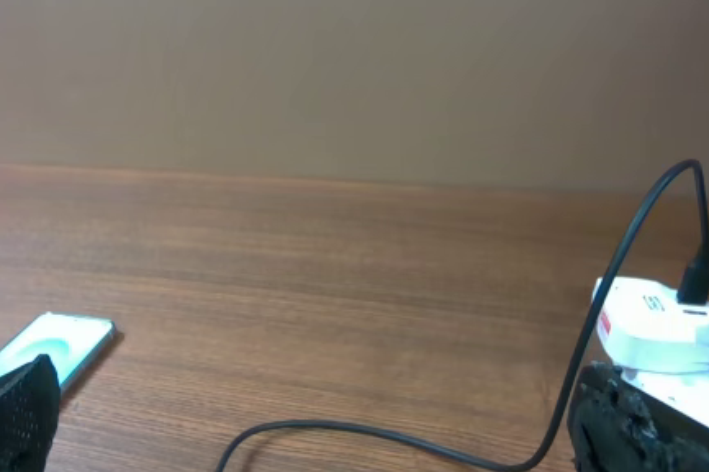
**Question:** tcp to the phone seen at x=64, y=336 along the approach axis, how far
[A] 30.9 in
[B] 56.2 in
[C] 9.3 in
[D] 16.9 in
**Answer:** C

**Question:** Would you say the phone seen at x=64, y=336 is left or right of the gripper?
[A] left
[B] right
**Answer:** A

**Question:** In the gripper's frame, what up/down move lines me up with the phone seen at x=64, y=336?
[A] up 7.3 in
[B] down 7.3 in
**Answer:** B

